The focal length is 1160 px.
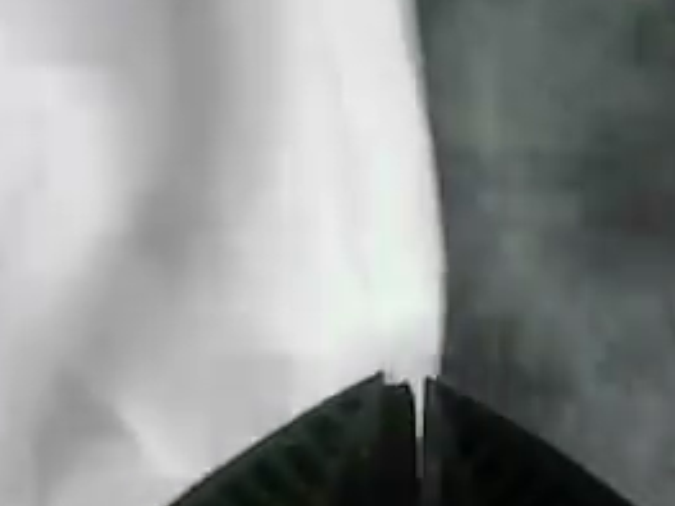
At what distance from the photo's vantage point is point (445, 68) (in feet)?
0.408

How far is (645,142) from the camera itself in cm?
12.7

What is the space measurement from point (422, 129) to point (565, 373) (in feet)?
0.155

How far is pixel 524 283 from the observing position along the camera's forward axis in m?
0.145

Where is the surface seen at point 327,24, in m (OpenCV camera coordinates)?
(-0.001, -0.023, 0.119)

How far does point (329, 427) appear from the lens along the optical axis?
0.401ft

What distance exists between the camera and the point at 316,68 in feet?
0.397

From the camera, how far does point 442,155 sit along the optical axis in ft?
0.428

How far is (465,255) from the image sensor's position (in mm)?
143

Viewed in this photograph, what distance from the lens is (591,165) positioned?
0.428 ft

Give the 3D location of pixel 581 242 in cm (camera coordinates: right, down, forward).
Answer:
(2.9, -0.1, 13.9)

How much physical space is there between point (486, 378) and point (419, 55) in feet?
0.173

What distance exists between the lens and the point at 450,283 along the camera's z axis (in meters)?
0.146

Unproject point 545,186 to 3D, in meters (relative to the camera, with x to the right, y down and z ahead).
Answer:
(0.024, -0.008, 0.134)

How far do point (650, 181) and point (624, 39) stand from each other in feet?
0.063
